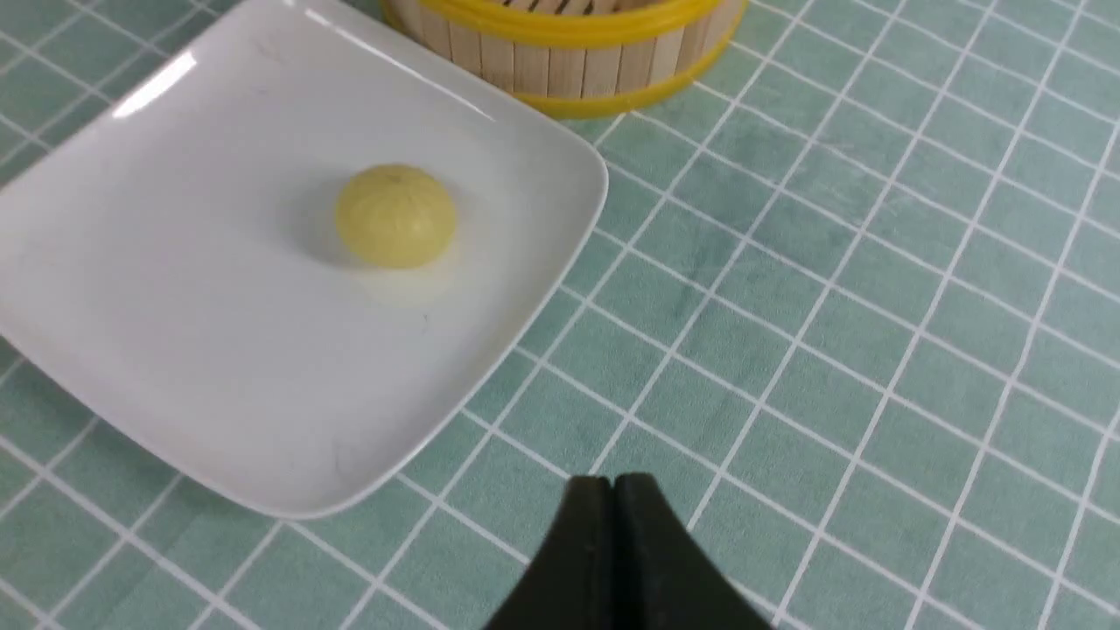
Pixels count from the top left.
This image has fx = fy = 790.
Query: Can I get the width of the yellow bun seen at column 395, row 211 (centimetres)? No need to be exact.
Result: I'd say 5 centimetres.
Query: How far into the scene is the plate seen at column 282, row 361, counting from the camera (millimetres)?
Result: About 368 millimetres from the camera.
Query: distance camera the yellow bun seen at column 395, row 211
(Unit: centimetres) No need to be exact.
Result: The depth is 36 centimetres.
